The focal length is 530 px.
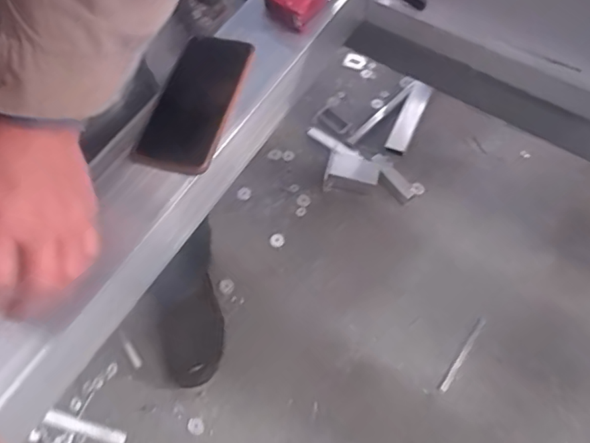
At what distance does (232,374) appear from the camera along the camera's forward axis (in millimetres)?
983

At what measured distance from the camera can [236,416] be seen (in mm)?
957

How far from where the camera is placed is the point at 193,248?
0.975 m

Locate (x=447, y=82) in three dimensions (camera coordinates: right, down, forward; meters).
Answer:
(0.201, -0.185, 0.678)

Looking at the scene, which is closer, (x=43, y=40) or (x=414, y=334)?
(x=43, y=40)

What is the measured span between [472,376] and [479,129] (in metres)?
0.515

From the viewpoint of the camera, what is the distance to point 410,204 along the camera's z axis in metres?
1.093

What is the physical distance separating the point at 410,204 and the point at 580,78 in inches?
21.11

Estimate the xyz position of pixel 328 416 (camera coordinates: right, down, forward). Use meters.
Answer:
(0.057, 0.324, 0.958)

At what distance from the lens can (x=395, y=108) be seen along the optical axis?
1.172 m

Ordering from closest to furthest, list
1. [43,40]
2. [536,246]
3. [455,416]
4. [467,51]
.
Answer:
[43,40]
[467,51]
[455,416]
[536,246]

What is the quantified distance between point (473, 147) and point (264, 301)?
21.88 inches

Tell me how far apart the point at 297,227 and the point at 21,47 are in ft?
2.579

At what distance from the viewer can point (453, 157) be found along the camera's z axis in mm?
1134

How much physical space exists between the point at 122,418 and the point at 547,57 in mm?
856

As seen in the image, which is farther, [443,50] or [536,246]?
[536,246]

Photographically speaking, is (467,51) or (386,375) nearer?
(467,51)

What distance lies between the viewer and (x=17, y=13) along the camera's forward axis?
33.5 centimetres

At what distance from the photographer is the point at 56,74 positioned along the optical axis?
0.358 m

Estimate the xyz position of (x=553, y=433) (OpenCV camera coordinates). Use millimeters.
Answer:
(424, 339, 930)

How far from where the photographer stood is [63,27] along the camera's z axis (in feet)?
1.122

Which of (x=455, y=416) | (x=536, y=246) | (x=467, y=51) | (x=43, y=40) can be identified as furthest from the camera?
(x=536, y=246)

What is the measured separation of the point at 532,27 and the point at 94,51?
45.3 centimetres
